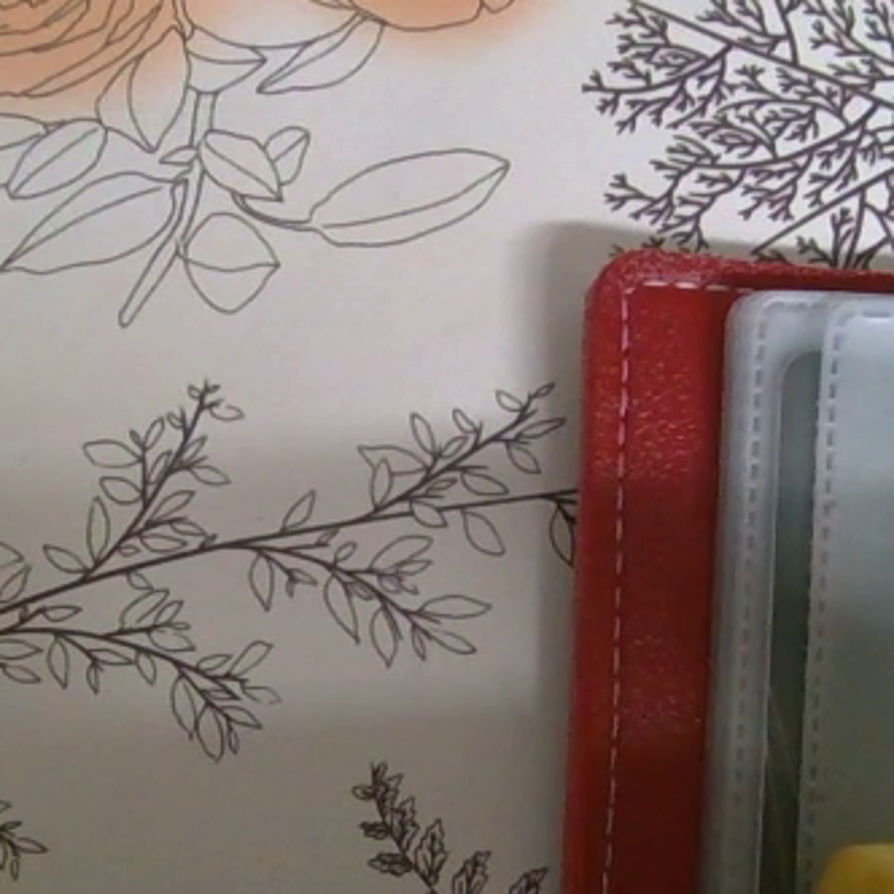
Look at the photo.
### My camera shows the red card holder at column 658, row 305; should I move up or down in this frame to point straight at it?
up

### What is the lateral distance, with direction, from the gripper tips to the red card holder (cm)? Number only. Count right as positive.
+2.6

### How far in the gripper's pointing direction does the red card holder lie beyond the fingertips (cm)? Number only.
2.6

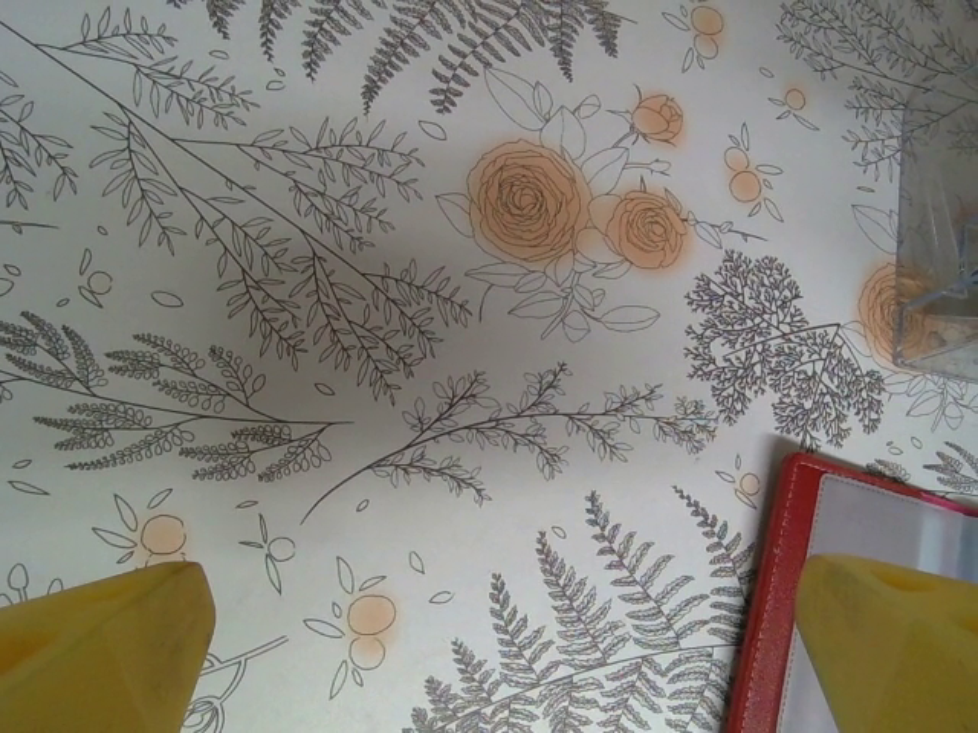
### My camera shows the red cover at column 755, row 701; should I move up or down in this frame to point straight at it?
down

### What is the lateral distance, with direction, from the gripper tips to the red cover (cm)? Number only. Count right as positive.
+7.9

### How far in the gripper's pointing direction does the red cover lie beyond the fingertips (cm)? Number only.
5.0

